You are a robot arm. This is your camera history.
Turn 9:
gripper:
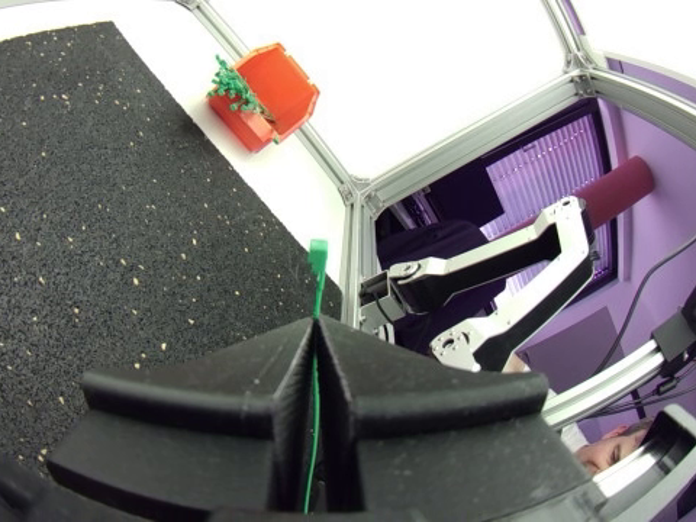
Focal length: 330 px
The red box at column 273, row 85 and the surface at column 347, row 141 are 25.5 centimeters apart.
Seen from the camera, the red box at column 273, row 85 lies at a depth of 59.4 centimeters.
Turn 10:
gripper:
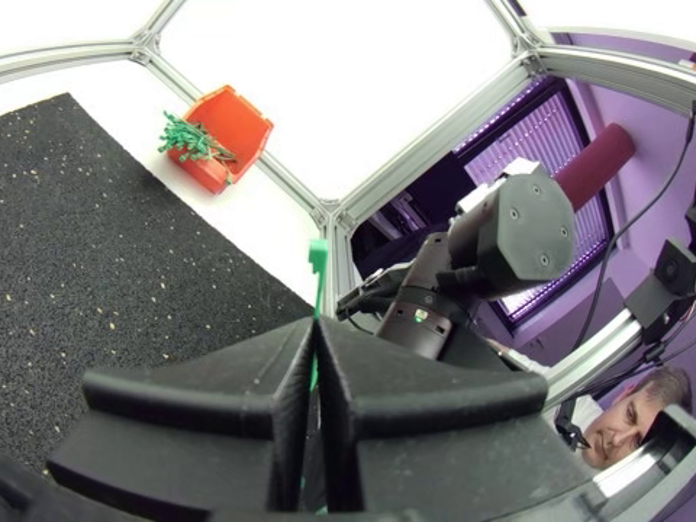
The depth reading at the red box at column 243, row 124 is 63.7 centimeters.
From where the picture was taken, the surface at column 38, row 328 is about 18.1 centimeters away.
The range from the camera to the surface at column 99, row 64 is 44.1 centimeters.
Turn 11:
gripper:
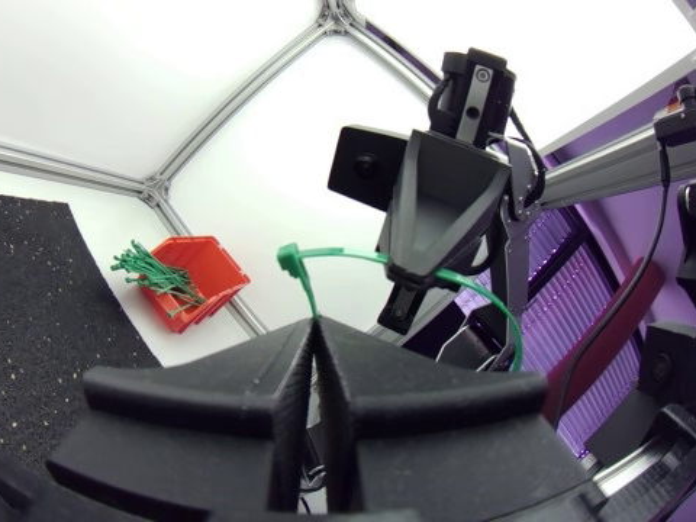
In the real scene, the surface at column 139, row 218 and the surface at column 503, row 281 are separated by 79.8 centimeters, point to point.
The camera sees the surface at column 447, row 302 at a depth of 76.1 centimeters.
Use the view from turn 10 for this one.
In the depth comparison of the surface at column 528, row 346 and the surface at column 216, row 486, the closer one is the surface at column 216, row 486.
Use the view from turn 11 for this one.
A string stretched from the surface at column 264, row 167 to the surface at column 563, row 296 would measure 257.0 centimeters.
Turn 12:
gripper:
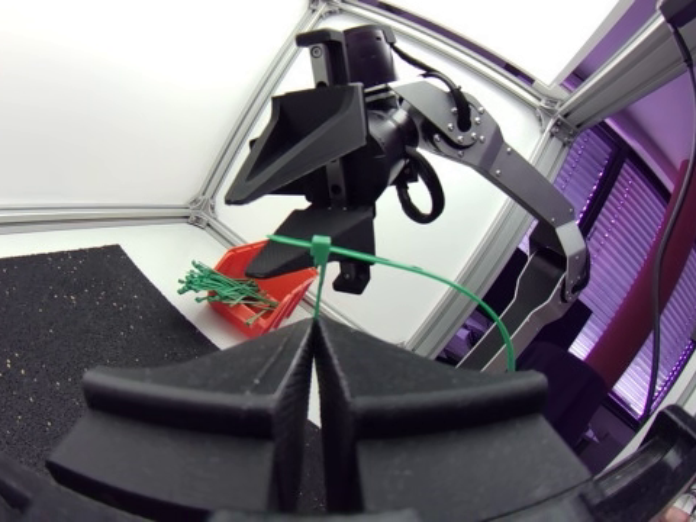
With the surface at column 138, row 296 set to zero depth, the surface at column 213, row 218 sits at 41.9 centimeters.
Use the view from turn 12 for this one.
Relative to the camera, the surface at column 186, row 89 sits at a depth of 59.2 centimeters.
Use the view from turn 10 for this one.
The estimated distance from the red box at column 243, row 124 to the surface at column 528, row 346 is 325.7 centimeters.
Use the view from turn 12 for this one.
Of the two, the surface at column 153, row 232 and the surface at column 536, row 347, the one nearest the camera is the surface at column 153, row 232.
